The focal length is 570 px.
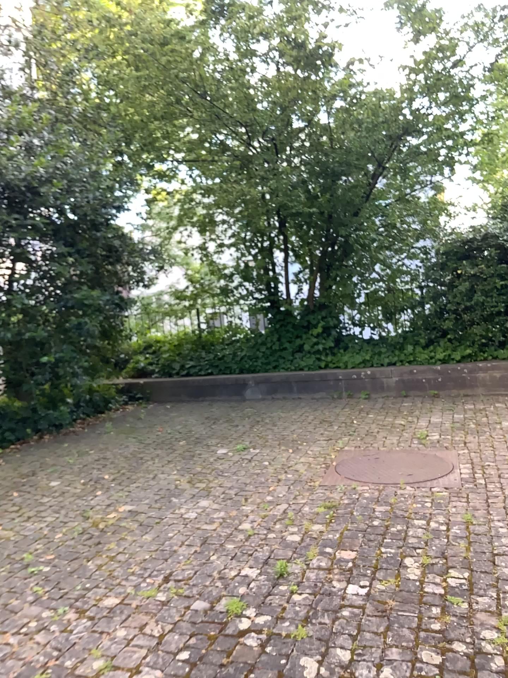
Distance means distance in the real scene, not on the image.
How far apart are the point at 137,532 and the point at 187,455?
64.2 inches

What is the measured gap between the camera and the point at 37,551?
3.04 metres

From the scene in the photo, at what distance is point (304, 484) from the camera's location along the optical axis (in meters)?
3.88

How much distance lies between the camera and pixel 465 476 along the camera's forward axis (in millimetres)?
3719

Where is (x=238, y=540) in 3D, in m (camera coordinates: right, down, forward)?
(-0.08, 1.11, 3.04)

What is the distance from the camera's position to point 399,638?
2082 mm

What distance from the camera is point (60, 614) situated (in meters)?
2.39

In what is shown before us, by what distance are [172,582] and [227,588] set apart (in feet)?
0.89

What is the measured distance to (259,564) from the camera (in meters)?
2.74

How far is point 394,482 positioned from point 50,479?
2552 mm

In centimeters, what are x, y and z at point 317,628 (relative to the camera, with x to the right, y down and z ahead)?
(25, 113, 217)

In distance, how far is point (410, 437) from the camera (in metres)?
4.88

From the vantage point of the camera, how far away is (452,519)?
10.1 feet

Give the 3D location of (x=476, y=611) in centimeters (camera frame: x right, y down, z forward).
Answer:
(88, 110, 223)

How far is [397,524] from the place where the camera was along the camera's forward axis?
3.07 metres
